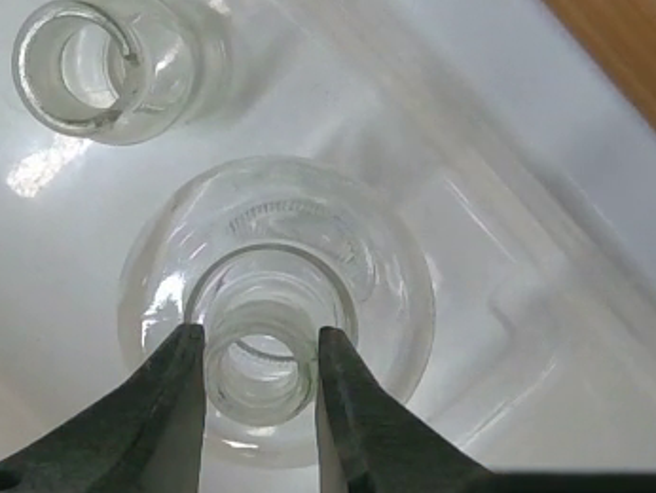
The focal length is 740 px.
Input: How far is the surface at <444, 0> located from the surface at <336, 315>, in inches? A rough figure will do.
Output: 4 in.
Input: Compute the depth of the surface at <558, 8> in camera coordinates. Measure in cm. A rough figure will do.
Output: 25 cm.
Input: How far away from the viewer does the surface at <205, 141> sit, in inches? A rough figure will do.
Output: 11 in.
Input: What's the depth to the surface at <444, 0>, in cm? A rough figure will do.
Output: 9 cm.
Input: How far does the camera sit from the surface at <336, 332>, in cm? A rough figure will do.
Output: 14 cm.
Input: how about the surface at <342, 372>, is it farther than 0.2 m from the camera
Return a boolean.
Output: False
